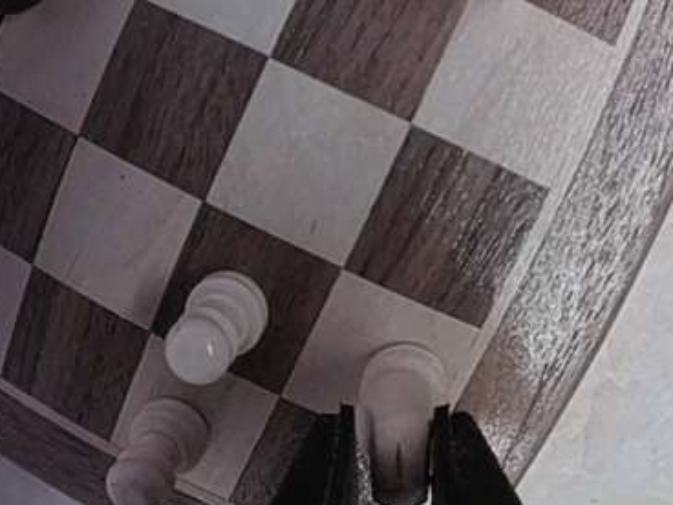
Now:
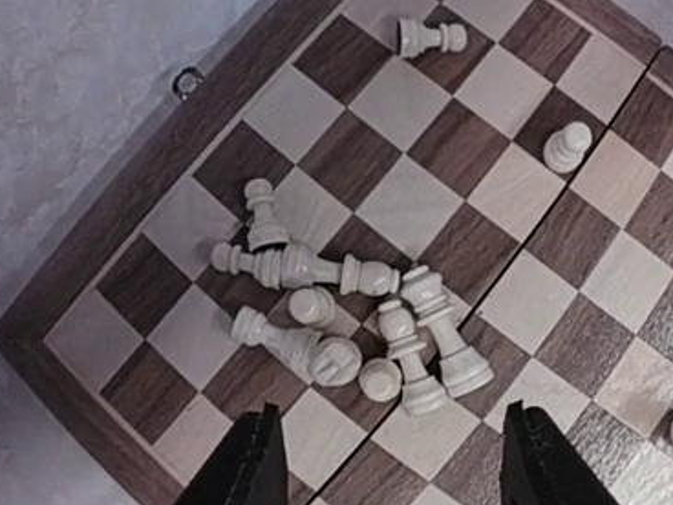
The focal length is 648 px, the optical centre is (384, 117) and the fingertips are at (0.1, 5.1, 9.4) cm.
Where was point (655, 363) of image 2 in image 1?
out of view
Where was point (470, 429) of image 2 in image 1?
[121, 20]
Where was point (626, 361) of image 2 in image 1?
out of view
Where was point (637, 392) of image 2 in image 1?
out of view
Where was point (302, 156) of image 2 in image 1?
out of view
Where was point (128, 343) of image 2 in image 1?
out of view
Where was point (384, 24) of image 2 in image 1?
out of view
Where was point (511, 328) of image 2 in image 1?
out of view
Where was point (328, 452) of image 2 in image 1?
out of view
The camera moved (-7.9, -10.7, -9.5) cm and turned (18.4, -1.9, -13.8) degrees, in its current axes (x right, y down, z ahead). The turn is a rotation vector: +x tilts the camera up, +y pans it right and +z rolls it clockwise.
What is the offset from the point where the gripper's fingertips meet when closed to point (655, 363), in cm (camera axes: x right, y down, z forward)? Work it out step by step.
In image 1: out of view, so can't triangulate
Depth by eye ≈ 22.6 cm
Right of the camera ≈ 10.6 cm
Down from the camera ≈ 9.6 cm
From the fingertips = (right, down, depth) - fingertips = (10.6, 9.6, 22.6) - (0.1, 5.1, 9.4) = (10.5, 4.5, 13.2) cm
If I closed now, would that point be between the fingertips? no
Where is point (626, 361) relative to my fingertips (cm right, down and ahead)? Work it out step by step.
In image 1: out of view, so can't triangulate
Depth by eye ≈ 22.6 cm
Right of the camera ≈ 9.3 cm
Down from the camera ≈ 9.4 cm
From the fingertips = (right, down, depth) - fingertips = (9.3, 9.4, 22.6) - (0.1, 5.1, 9.4) = (9.2, 4.3, 13.2) cm
If I closed now, would that point be between the fingertips? no
